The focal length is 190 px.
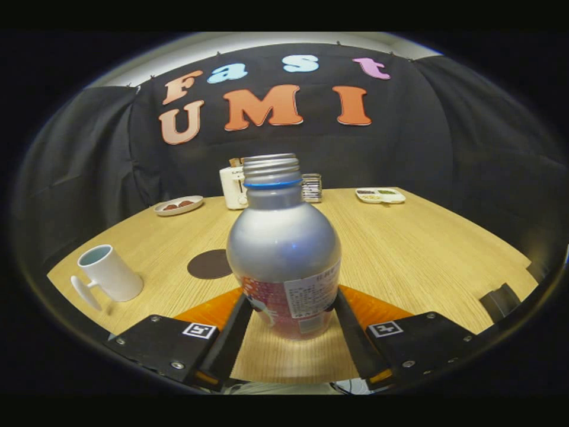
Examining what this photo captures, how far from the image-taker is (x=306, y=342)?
145mm

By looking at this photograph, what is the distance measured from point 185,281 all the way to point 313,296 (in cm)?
25.4

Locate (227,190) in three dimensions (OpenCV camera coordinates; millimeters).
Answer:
(-203, -97, 662)

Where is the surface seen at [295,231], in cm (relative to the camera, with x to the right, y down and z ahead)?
(0.5, 1.0, 9.4)

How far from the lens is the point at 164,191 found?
0.999 meters

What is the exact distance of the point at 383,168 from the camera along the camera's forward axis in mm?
859

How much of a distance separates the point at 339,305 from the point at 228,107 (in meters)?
1.034

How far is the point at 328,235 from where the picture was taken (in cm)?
10.2

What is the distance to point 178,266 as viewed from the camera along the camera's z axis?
31.9cm

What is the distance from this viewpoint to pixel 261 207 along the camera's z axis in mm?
99

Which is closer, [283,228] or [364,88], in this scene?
[283,228]

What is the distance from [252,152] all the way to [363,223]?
26.45 inches

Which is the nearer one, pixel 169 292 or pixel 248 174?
pixel 248 174

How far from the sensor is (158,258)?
350mm

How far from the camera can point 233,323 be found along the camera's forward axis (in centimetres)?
8.9

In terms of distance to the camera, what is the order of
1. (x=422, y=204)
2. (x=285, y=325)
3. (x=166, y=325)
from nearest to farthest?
(x=166, y=325)
(x=285, y=325)
(x=422, y=204)

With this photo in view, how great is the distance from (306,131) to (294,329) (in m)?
0.906

